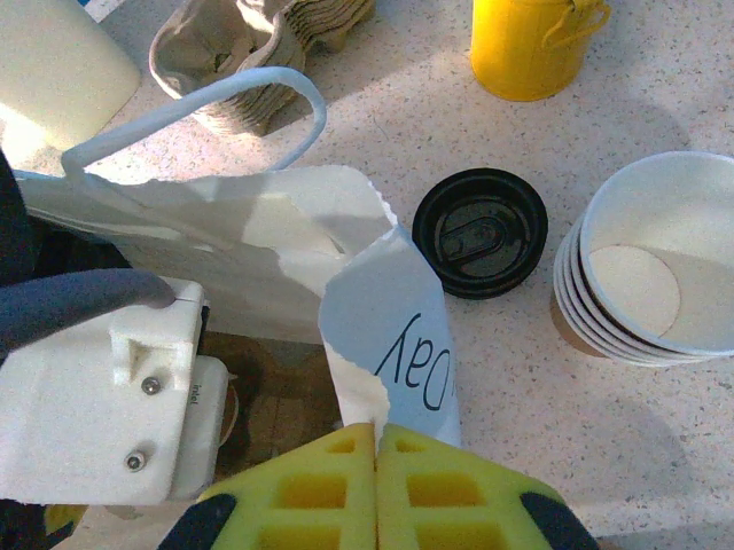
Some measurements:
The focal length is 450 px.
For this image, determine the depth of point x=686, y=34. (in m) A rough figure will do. around 0.36 metres
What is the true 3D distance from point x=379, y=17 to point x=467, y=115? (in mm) around 139 millimetres
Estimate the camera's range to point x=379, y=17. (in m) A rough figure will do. around 0.42 metres
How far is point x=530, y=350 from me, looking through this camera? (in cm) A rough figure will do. around 32 centimetres
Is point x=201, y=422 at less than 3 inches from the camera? no
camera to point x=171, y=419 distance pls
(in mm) around 124 millimetres
